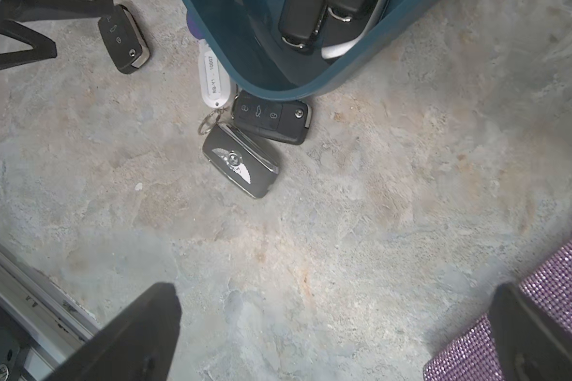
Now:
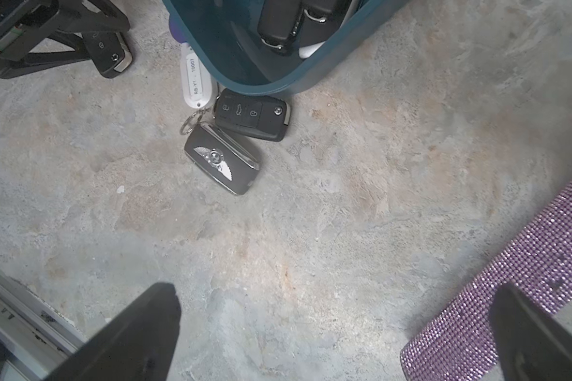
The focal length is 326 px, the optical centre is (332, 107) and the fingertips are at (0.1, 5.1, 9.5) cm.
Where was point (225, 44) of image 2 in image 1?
[244, 42]
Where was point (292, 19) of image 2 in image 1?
[314, 17]
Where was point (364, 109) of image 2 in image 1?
[389, 113]
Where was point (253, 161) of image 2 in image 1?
[273, 164]
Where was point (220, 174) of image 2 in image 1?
[238, 177]
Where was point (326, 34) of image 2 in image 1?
[351, 34]
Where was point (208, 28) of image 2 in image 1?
[226, 25]
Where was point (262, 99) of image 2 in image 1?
[282, 102]
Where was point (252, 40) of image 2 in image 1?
[272, 38]
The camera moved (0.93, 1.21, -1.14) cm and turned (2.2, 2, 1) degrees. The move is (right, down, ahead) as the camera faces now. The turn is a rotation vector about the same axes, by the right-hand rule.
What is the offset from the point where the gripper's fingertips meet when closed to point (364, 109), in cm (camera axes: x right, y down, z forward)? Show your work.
Match in image 1: (389, 113)
Lens distortion: small
With the camera's turn undone = (389, 113) rotated by (-2.2, -2, -1) degrees = (378, 125)
Parallax in y = 125 - 109 = 16 px
Pixels from centre = 125 - 107 = 18 px
Depth = (focal length × move down - pixels from centre × move ahead) / parallax = (326 × 1.21 - 18 × (-1.14)) / 16 = (394.46 - (-20.52)) / 16 = 414.98 / 16 = 25.9 cm
Right of the camera = (x - centre x) × depth / focal length = (364 - 332) × 25.9 / 326 = 2.5 cm
Down from the camera = (y - centre y) × depth / focal length = (109 - 107) × 25.9 / 326 = 0.2 cm
Offset = (right, down, depth) - fingertips = (2.5, 0.2, 25.9) - (0.1, 5.1, 9.5) = (2.4, -4.9, 16.4) cm
Between the fingers? no
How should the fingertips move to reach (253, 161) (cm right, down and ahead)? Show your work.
Match in image 1: (273, 164)
Lens distortion: small
With the camera's turn undone = (273, 164) rotated by (-2.2, -2, -1) degrees = (262, 179)
Parallax in y = 179 - 161 = 18 px
Pixels from centre = 179 - 107 = 72 px
Depth = (focal length × move down - pixels from centre × move ahead) / parallax = (326 × 1.21 - 72 × (-1.14)) / 18 = (394.46 - (-82.08)) / 18 = 476.54 / 18 = 26.5 cm
Right of the camera ≈ -6.4 cm
Down from the camera ≈ 4.0 cm
Offset = (right, down, depth) - fingertips = (-6.4, 4.0, 26.5) - (0.1, 5.1, 9.5) = (-6.5, -1.1, 17.0) cm
Between the fingers? no
